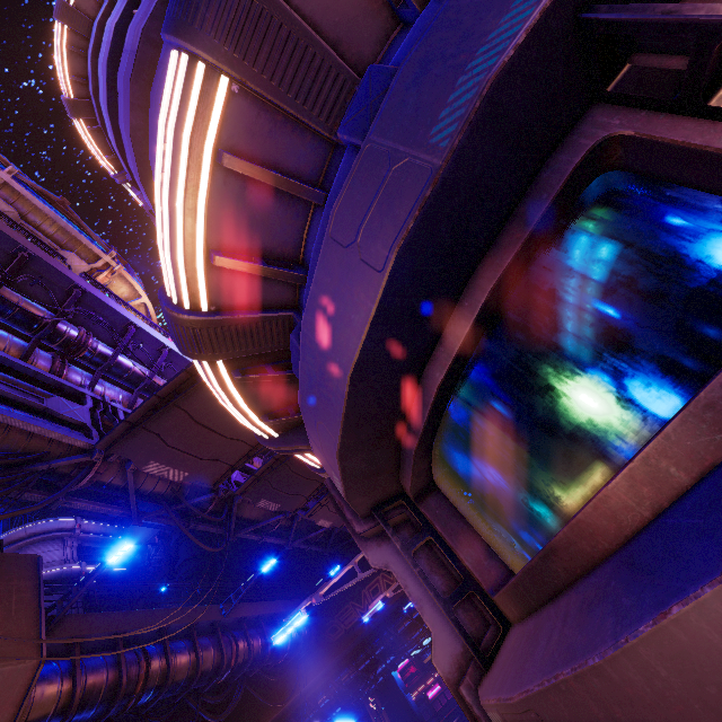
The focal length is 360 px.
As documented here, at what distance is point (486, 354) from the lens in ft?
7.68

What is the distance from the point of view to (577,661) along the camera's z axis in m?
1.44

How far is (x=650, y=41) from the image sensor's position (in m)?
1.74

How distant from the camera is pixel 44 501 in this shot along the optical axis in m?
8.08

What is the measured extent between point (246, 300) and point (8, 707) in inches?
443

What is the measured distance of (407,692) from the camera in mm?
45625

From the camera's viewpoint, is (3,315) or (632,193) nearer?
(632,193)

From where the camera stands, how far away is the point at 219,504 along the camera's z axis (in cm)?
1451

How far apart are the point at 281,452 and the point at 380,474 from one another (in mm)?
2274

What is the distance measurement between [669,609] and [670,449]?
2.12ft

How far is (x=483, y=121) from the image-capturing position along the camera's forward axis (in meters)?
1.70

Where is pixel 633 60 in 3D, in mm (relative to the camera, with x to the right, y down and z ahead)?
(1371, -1513, 1816)

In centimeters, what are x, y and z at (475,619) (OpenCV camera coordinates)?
(112, 254, 354)

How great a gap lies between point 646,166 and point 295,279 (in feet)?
7.84

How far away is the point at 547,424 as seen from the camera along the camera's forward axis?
209 cm

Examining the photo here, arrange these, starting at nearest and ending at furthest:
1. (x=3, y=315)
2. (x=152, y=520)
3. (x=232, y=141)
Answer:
1. (x=232, y=141)
2. (x=3, y=315)
3. (x=152, y=520)

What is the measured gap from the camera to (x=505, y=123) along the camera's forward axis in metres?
1.75

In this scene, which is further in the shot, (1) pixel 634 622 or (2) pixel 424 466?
(2) pixel 424 466

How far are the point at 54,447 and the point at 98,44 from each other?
36.1 feet

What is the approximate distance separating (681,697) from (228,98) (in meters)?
3.70

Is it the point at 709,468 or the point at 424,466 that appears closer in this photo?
the point at 709,468

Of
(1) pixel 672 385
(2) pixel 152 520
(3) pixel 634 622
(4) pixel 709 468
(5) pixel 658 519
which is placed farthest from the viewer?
(2) pixel 152 520

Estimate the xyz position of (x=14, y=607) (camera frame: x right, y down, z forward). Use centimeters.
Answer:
(-831, 591, 865)
